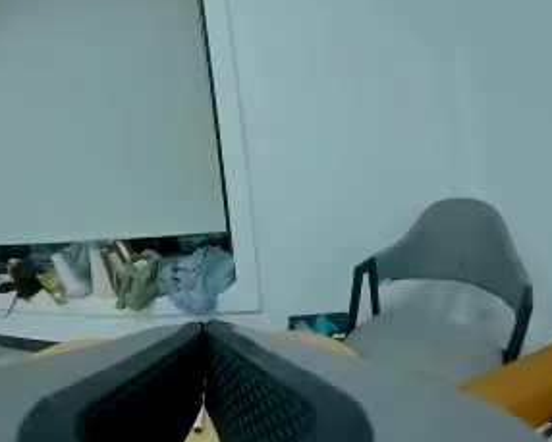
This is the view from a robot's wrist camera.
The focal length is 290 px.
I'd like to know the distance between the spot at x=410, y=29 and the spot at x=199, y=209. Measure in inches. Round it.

52 inches.

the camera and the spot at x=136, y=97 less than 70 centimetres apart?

No.

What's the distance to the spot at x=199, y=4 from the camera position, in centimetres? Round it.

120 centimetres.

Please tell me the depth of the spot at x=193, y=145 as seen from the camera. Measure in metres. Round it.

1.35 metres.

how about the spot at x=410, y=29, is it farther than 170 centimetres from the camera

No.

